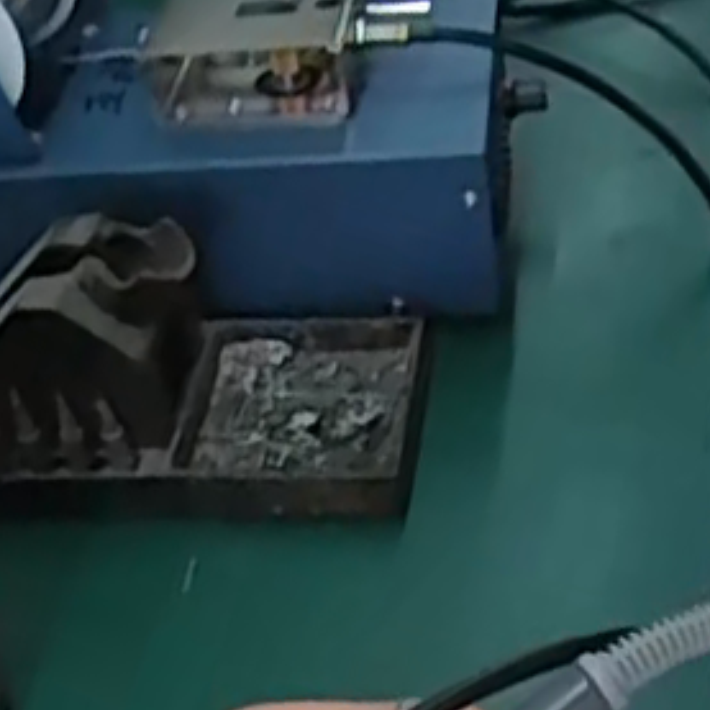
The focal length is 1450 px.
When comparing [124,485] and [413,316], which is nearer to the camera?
[124,485]

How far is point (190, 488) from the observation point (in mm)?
423

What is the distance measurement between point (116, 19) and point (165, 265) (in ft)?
0.48

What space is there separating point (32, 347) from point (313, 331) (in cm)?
9.8

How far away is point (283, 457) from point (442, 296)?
83 mm

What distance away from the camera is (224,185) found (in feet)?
1.51

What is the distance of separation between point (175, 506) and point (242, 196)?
10.2 centimetres

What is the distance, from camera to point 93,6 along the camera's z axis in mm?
529

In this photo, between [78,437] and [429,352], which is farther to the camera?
[429,352]

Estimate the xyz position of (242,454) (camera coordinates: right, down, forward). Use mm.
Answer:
(-34, 30, 446)

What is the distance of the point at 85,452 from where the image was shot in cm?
43.1

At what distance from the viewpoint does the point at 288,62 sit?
1.567ft

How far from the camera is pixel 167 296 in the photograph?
0.43 meters

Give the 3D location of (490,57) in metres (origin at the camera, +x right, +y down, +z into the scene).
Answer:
(0.045, -0.098, 0.477)

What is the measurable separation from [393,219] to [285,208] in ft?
0.11

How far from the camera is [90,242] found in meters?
0.43

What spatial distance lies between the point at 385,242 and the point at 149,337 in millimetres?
88

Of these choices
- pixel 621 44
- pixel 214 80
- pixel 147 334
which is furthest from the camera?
pixel 621 44

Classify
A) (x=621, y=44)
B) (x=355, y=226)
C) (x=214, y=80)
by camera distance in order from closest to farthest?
(x=355, y=226)
(x=214, y=80)
(x=621, y=44)

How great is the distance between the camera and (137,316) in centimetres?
42.5

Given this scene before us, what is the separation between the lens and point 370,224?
0.47 m

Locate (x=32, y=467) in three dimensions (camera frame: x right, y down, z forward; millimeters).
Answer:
(-94, 33, 436)

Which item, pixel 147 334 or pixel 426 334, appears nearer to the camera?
pixel 147 334
